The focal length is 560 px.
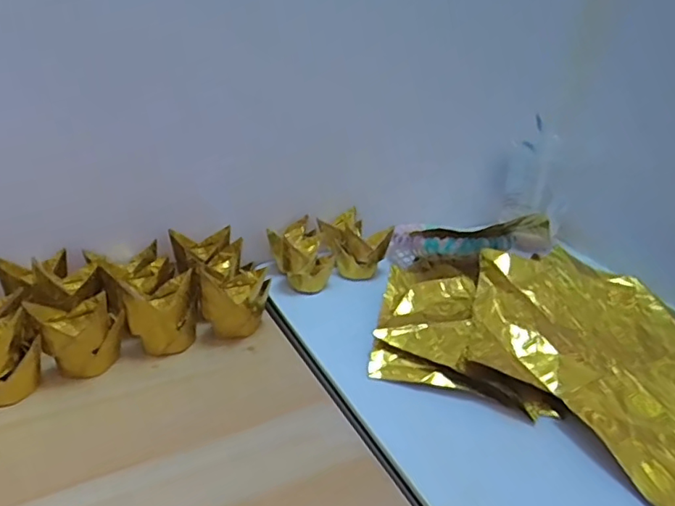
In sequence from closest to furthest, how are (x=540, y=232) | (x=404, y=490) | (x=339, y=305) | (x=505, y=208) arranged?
(x=404, y=490) → (x=339, y=305) → (x=540, y=232) → (x=505, y=208)

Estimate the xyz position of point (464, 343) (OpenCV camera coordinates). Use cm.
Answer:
(10.0, 7.2, 45.5)

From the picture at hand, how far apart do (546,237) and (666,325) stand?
0.453 feet

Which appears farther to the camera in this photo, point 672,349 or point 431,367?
point 672,349

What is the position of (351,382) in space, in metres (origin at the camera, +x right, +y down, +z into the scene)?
(0.010, 0.102, 0.444)

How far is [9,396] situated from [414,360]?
0.305m

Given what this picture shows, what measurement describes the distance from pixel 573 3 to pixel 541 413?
14.54 inches

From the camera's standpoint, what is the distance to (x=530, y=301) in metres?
0.512

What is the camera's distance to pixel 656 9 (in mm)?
424

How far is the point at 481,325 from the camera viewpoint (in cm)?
48.0

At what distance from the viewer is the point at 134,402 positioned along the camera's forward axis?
423 mm

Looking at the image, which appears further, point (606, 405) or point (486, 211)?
point (486, 211)

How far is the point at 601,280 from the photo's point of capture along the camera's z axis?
53.6cm

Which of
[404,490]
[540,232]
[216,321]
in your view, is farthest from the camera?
[540,232]

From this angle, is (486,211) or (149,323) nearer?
(149,323)

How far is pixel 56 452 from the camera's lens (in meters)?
0.387

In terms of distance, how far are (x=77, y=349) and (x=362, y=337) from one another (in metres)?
0.229

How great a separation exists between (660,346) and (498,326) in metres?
0.142

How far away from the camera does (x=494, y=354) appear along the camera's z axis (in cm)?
43.9

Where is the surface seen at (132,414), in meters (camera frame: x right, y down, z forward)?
(-0.155, 0.122, 0.416)

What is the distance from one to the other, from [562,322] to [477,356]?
0.104m

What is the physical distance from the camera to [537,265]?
544mm

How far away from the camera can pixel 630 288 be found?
0.535m
